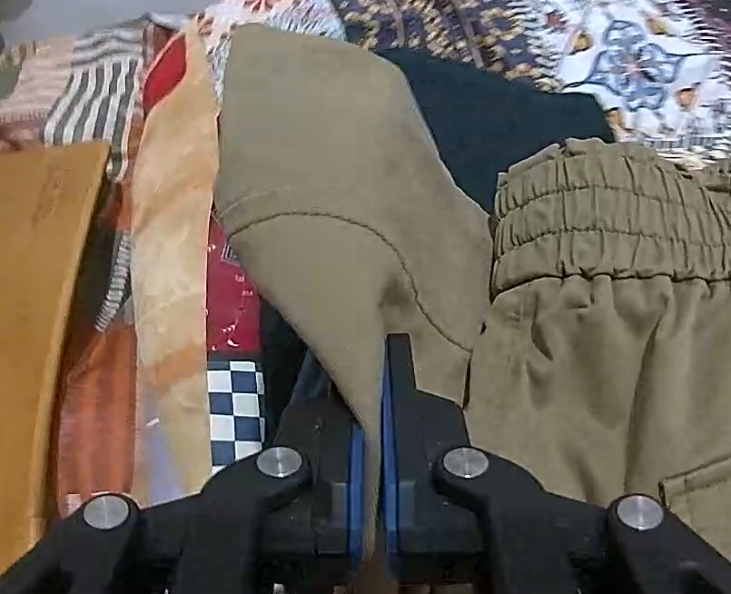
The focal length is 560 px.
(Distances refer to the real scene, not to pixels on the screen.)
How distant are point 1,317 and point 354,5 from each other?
39.6 cm

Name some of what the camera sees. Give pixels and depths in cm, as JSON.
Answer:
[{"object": "dark folded garment", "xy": [488, 122], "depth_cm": 33.3}]

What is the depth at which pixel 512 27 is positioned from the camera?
1.493 feet

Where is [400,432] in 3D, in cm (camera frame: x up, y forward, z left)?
(-2.3, 9.3, -0.6)

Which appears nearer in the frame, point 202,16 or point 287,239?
point 287,239

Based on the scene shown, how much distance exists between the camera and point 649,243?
0.171m

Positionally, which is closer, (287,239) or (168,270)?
(287,239)

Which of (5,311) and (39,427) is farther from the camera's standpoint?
(5,311)

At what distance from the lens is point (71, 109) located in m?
0.560

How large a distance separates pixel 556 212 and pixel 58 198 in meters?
0.434

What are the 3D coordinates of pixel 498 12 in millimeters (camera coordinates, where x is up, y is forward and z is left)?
(262, 462, -126)

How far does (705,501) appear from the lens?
0.425 ft

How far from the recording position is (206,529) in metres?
0.070

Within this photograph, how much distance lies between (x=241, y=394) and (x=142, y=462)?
0.355ft

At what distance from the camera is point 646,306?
16.2 cm

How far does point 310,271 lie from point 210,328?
234 mm

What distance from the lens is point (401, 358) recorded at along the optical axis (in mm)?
111

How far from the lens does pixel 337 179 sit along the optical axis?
0.130 metres
